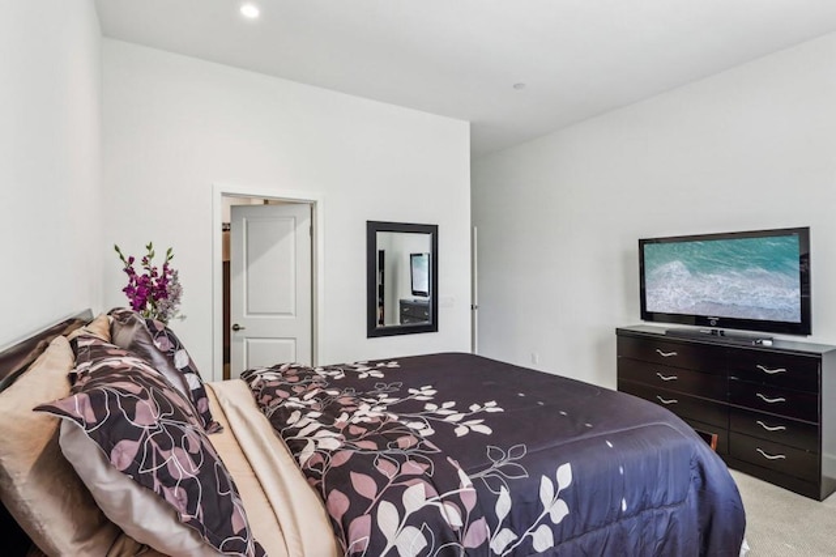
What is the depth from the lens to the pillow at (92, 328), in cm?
164.4
